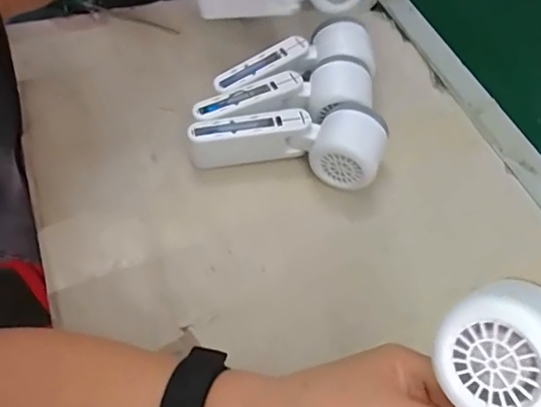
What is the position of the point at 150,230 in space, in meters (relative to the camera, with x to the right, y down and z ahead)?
(-0.093, 0.020, 0.407)

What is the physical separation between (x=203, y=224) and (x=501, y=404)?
0.255 m

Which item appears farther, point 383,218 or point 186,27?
point 186,27

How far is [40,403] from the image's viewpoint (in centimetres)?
28.3

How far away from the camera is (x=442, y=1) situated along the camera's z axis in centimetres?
159.1

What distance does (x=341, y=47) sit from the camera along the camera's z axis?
1.574 feet

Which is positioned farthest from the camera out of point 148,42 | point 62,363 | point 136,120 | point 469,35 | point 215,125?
point 469,35

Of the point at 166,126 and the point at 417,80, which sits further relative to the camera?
the point at 417,80

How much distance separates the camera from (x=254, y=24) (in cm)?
53.8

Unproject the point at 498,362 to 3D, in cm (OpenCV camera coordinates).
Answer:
(9.9, 6.8, 22.3)

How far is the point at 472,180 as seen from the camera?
1.493ft

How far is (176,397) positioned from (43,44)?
15.08 inches

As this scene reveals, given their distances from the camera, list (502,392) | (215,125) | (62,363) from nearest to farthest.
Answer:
(502,392) < (62,363) < (215,125)

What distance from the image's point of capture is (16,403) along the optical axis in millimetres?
283

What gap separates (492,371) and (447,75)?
373 millimetres

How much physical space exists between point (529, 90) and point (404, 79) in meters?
1.397

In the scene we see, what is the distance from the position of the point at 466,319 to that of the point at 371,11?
43.4 centimetres

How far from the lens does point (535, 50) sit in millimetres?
1569

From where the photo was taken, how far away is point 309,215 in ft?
1.426

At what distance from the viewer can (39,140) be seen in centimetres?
44.6

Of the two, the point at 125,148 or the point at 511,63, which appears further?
the point at 511,63

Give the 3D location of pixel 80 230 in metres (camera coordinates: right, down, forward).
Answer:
(-0.147, 0.021, 0.405)

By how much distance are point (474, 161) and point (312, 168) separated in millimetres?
153
